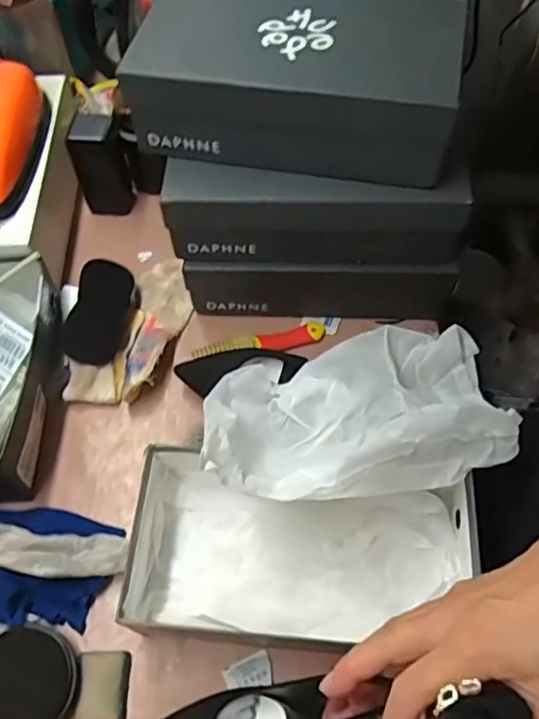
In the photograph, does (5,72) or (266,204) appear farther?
(5,72)

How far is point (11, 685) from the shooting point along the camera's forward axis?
1.724 feet

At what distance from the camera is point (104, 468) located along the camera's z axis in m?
0.644

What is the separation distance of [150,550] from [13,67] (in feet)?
1.876

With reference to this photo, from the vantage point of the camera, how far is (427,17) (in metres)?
0.554

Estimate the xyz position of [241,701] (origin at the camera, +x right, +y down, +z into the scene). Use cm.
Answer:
(-1.9, 22.6, 40.4)

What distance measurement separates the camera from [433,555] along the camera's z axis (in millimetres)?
573

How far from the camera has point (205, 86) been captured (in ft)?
1.733

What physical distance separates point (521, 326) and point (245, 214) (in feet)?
2.334

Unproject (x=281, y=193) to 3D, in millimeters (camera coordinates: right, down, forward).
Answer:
(11, -159, 585)

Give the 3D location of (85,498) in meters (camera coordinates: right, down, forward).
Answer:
(-0.193, 0.145, 0.632)

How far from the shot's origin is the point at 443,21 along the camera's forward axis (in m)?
0.552

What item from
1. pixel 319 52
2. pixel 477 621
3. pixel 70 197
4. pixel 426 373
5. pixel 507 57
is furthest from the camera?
pixel 507 57

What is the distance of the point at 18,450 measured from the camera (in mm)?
593

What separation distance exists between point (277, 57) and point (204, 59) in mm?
65

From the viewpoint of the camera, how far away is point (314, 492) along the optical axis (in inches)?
19.13

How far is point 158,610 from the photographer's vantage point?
554mm

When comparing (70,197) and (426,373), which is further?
(70,197)

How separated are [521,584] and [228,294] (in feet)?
1.509

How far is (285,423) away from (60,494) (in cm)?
25.9

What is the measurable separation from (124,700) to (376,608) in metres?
0.237

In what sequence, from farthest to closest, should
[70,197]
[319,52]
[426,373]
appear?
[70,197] → [426,373] → [319,52]

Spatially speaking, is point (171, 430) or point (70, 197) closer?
point (171, 430)
